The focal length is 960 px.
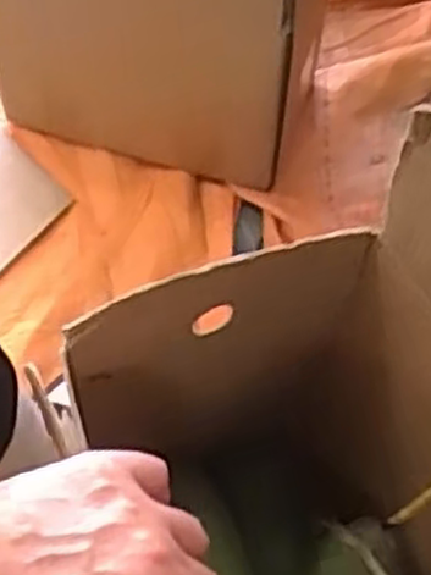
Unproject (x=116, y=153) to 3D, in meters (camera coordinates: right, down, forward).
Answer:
(-0.090, -0.121, 0.881)

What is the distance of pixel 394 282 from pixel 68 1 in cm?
43.4

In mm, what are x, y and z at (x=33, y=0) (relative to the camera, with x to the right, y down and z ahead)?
(-142, -222, 761)

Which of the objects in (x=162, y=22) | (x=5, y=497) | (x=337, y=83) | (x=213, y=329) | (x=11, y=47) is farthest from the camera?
(x=337, y=83)

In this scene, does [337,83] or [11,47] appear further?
[337,83]

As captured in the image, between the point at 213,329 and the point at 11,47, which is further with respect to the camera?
the point at 11,47

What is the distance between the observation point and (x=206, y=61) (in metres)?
0.739

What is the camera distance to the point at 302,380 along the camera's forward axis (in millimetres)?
521

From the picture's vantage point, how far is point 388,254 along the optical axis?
16.07 inches

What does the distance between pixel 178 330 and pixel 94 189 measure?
0.466 metres

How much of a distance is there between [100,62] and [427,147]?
0.489 metres

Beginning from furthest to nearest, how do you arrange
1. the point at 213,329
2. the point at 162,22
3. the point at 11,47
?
the point at 11,47 → the point at 162,22 → the point at 213,329

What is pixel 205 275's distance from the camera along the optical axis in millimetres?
396

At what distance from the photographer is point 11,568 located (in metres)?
0.293

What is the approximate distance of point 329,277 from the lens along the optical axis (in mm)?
433

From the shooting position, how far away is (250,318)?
1.467ft

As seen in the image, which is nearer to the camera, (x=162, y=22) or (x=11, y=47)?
(x=162, y=22)

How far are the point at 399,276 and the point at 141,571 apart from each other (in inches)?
6.84

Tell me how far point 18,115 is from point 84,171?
0.076 meters

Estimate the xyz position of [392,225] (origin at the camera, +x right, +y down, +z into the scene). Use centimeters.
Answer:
(7.1, -2.5, 39.2)

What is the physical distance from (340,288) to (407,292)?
0.045 metres

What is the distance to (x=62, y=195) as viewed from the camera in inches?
33.60

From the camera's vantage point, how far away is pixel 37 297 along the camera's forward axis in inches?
32.18
